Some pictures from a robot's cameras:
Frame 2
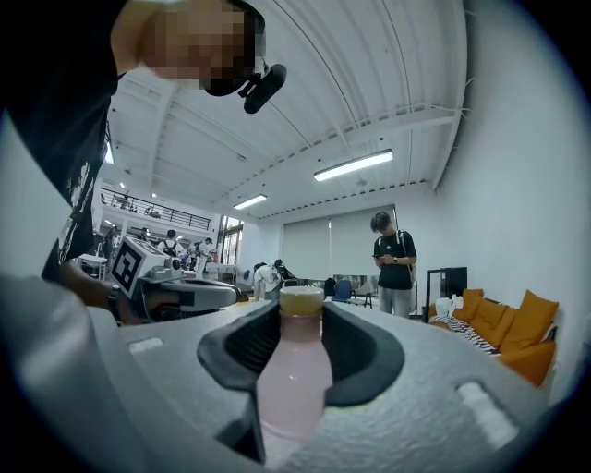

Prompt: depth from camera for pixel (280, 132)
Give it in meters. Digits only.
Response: 1.80

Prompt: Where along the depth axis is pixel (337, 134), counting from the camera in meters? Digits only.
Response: 1.79

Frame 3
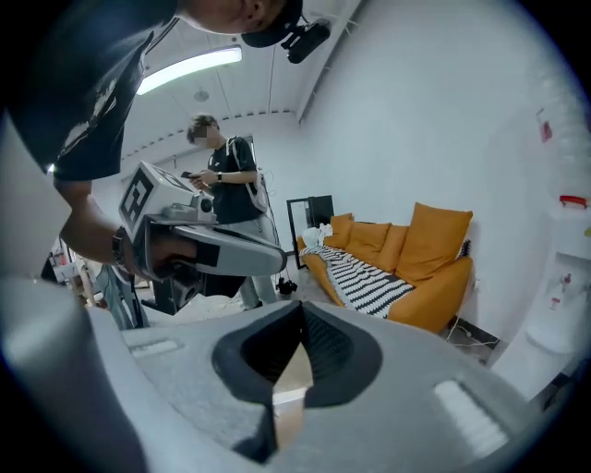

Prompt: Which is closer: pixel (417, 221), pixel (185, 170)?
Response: pixel (417, 221)

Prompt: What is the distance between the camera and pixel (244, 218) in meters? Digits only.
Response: 1.06

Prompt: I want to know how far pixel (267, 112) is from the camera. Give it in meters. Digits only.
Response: 2.39

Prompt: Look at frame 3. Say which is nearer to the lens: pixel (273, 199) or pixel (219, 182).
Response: pixel (219, 182)

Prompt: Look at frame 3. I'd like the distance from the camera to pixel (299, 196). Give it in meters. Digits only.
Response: 2.91

